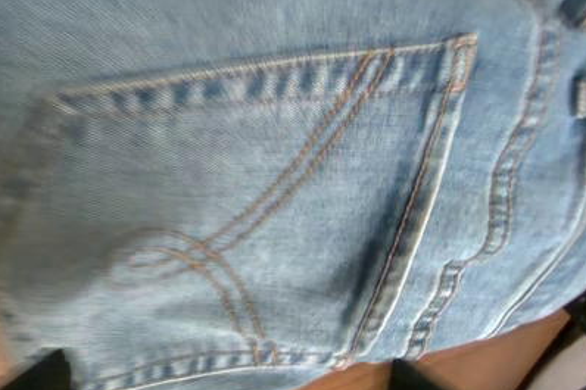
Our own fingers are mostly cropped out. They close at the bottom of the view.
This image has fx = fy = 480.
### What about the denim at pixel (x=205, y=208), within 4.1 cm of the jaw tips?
no

